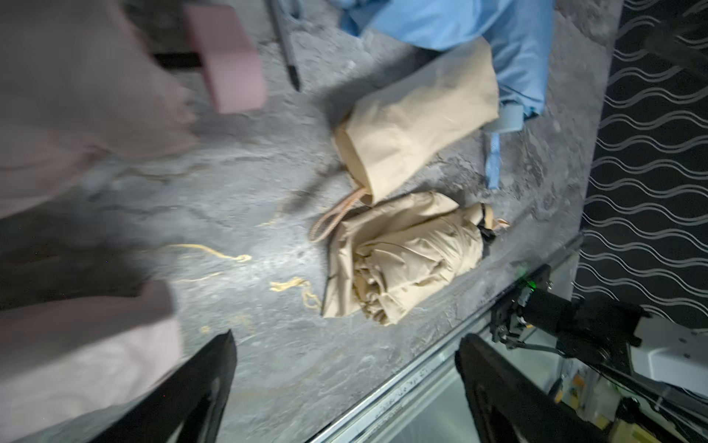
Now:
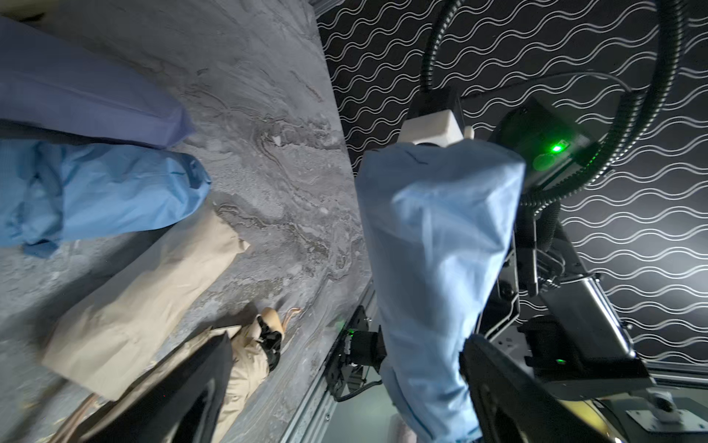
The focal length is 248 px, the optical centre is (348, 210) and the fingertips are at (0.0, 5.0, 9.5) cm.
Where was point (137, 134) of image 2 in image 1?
out of view
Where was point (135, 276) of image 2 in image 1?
[414, 87]
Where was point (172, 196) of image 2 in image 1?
[471, 1]
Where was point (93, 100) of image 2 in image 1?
out of view
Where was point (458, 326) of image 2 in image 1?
out of view
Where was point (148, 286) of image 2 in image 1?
[424, 101]
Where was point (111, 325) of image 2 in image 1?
[393, 125]
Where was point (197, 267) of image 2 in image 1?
[463, 106]
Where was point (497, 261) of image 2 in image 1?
out of view
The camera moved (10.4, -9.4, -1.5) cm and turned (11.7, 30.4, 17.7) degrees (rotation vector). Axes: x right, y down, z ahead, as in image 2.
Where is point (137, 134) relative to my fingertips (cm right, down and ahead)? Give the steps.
Match in image 1: out of view, so can't triangulate
Depth ≈ 21.9 cm
Right of the camera ≈ -18.7 cm
Down from the camera ≈ -6.2 cm
Offset = (right, down, depth) - fingertips = (-18.7, -6.2, 21.9) - (0.0, 5.0, 9.5) = (-18.7, -11.2, 12.4) cm
Between the fingers? no
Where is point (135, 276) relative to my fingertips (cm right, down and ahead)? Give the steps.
Match in image 1: (414, 87)
Lens distortion: small, but non-square pixels can throw off triangulation
Depth ≈ 20.7 cm
Right of the camera ≈ -17.8 cm
Down from the camera ≈ 5.2 cm
Offset = (right, down, depth) - fingertips = (-17.8, 5.2, 20.7) - (0.0, 5.0, 9.5) = (-17.8, 0.2, 11.2) cm
Between the fingers? no
